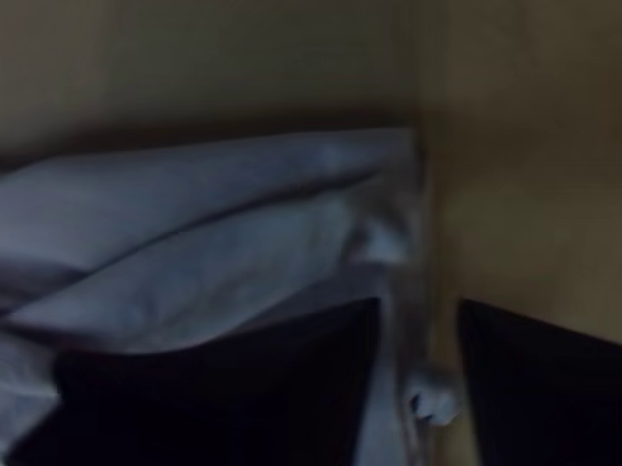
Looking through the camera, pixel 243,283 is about 13.9 cm away.
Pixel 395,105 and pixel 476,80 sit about 3.0 cm from each other.
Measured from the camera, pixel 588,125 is 13.2 cm away.
